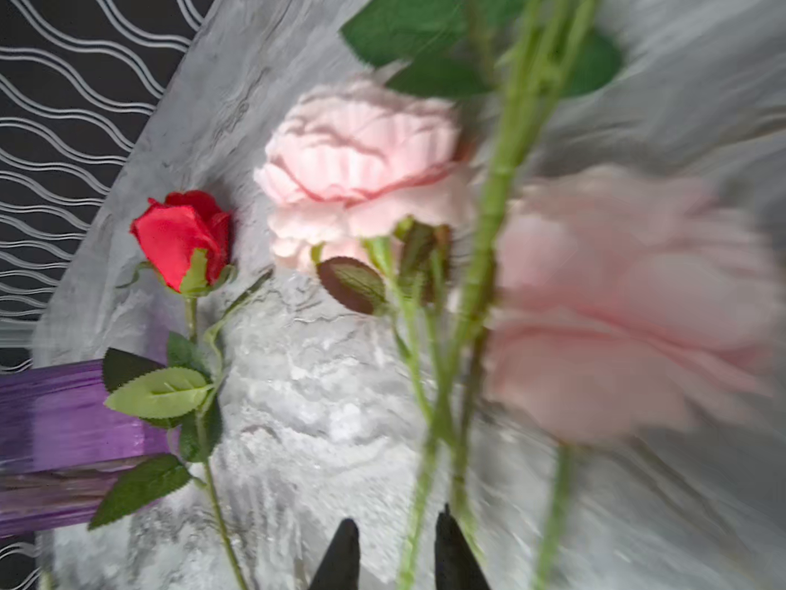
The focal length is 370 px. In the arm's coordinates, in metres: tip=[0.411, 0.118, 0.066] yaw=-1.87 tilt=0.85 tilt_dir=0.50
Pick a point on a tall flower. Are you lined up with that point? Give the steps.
Tall flower: pixel (358, 168)
Spot straight below the gripper: (486, 482)
Offset right in the picture ~ -0.004 m
Offset up in the picture ~ 0.088 m
Picture right, in the arm's axes = (cos(yaw), sin(yaw)) = (cos(-1.87), sin(-1.87)) = (-0.295, -0.956)
Picture up, in the arm's axes = (-sin(yaw), cos(yaw)) = (0.956, -0.295)
Move = offset right * picture right + offset up * picture up = -0.004 * (-0.295, -0.956) + 0.088 * (0.956, -0.295) = (0.085, -0.022) m
Goal = tip + move = (0.411, 0.118) + (0.085, -0.022) = (0.496, 0.096) m
Distance to move = sqrt(0.085**2 + (-0.022)**2) = 0.088 m
Lined up (within 0.02 m)? 0.088 >= 0.02, so no
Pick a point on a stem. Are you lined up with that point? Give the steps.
Stem: pixel (559, 505)
Spot straight below the gripper: (486, 482)
Offset right in the picture ~ 0.025 m
Offset up in the picture ~ -0.003 m
Picture right, in the arm's axes = (cos(yaw), sin(yaw)) = (cos(-1.87), sin(-1.87)) = (-0.295, -0.956)
Picture up, in the arm's axes = (-sin(yaw), cos(yaw)) = (0.956, -0.295)
Move = offset right * picture right + offset up * picture up = 0.025 * (-0.295, -0.956) + (-0.003) * (0.956, -0.295) = (-0.010, -0.023) m
Goal = tip + move = (0.411, 0.118) + (-0.010, -0.023) = (0.401, 0.095) m
Distance to move = sqrt((-0.010)**2 + (-0.023)**2) = 0.025 m
Lined up (within 0.02 m)? 0.025 >= 0.02, so no
